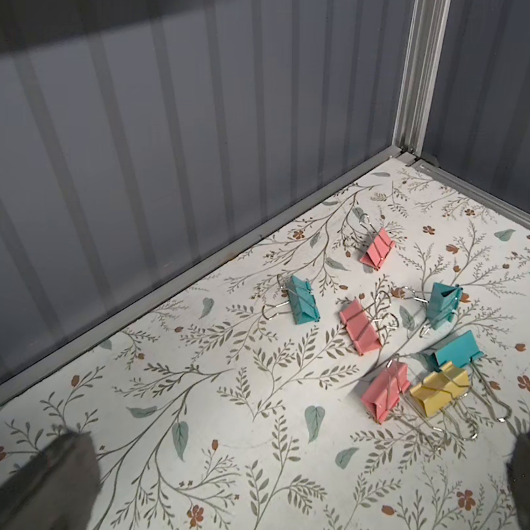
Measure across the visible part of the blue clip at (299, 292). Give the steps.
Real size ~ 4.9 cm
Edge pixels: (295, 276), (308, 322)
Size in pixels = sqrt((308 - 295)**2 + (322 - 276)**2) = 48 px
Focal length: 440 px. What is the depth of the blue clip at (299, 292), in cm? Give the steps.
Distance from the camera = focal length * real size / size in pixels = 440 * 4.9 / 48 = 44.9 cm
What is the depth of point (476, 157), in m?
0.71
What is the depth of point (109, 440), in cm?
37.9
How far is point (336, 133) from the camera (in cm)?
65.6
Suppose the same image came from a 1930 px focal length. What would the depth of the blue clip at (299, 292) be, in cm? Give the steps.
Distance from the camera = focal length * real size / size in pixels = 1930 * 4.9 / 48 = 197.0 cm
